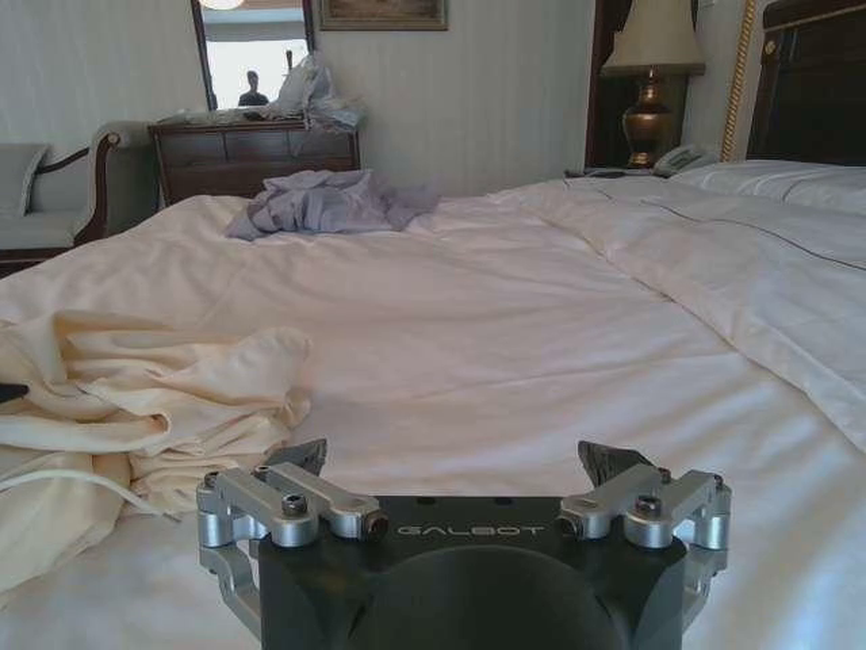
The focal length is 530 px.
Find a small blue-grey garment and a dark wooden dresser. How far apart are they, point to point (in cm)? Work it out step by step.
Small blue-grey garment: pixel (305, 202), depth ≈ 120.5 cm
Dark wooden dresser: pixel (206, 159), depth ≈ 300.9 cm
Difference across the image ≈ 119.1 cm
Depth difference = 300.9 - 120.5 = 180.4 cm
Distance = √(difference across the image² + depth difference²) = √(119.1² + 180.4²) = 216.2 cm
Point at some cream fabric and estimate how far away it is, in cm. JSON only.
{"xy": [142, 405], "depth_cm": 36.5}
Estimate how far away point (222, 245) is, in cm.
110.0
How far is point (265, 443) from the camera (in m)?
0.393
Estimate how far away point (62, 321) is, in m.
0.393
